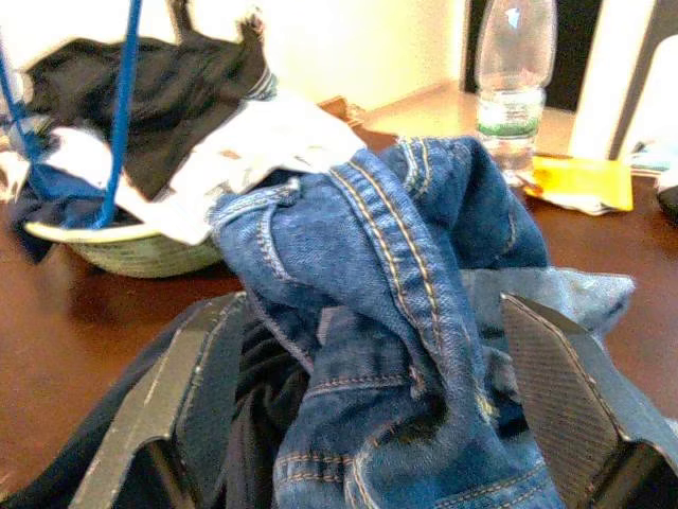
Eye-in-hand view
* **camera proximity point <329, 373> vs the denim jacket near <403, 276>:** the denim jacket near <403, 276>
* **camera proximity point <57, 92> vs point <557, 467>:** point <557, 467>
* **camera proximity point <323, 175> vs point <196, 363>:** point <196, 363>
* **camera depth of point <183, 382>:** 3 in
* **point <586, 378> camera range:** 3 in
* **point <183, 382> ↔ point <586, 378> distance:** 3 in
